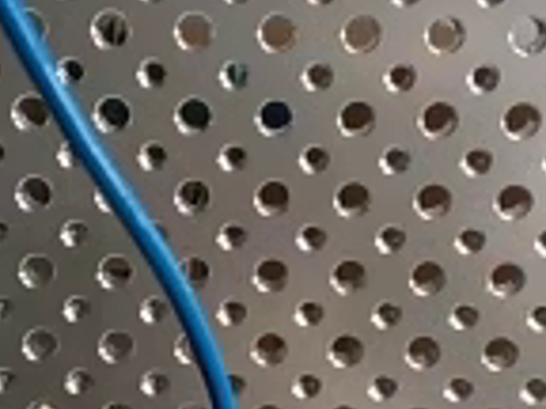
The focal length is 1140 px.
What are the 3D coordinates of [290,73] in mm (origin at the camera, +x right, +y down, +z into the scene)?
(4, -31, 281)

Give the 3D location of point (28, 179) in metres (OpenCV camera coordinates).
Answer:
(-0.061, -0.006, 0.286)

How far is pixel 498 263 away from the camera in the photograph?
0.957ft

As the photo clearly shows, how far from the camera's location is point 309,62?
281 millimetres

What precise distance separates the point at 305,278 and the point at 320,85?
4.8 centimetres

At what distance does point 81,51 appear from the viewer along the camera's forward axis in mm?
279

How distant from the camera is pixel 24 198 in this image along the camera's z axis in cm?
28.8

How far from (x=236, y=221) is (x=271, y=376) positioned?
43 mm

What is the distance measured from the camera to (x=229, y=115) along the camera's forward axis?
11.15 inches

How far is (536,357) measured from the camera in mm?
297

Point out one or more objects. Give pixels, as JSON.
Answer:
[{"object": "blue cable", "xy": [81, 126]}]

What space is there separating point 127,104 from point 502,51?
92 millimetres

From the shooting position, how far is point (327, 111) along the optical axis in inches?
11.16

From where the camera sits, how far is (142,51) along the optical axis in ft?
0.917
